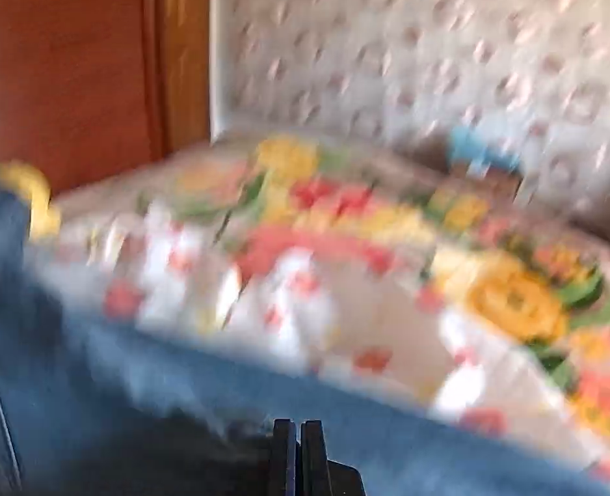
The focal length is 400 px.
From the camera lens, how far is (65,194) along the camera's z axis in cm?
101.5

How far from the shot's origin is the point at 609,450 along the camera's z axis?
47.1 centimetres

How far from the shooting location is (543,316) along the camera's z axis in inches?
29.54

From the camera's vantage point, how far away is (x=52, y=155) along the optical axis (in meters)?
0.941

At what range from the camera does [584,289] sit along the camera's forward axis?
0.863 metres

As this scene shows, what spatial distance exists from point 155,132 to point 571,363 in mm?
1315

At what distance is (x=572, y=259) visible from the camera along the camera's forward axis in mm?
990

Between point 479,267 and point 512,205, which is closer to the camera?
point 479,267

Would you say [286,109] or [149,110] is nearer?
[149,110]

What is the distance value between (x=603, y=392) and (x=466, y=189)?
831mm

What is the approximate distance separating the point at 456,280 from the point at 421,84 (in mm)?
1320

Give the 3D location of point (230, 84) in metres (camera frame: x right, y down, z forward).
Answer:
(-0.410, -0.953, 2.216)

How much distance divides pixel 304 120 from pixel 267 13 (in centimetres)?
63.3

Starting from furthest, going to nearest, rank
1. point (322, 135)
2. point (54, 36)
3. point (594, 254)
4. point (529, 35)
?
point (322, 135), point (529, 35), point (594, 254), point (54, 36)

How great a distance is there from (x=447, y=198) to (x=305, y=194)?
43.2cm

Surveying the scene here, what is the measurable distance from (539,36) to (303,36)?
3.676ft

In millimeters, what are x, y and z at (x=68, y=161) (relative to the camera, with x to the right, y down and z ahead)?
(-641, -271, 995)

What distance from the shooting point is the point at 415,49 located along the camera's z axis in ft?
5.677

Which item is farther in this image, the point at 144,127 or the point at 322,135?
the point at 322,135

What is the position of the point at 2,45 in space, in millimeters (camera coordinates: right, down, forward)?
(-679, -522, 687)

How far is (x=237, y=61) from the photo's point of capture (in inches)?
83.64

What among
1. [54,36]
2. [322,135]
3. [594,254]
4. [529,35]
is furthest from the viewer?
[322,135]

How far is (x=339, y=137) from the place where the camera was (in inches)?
82.67
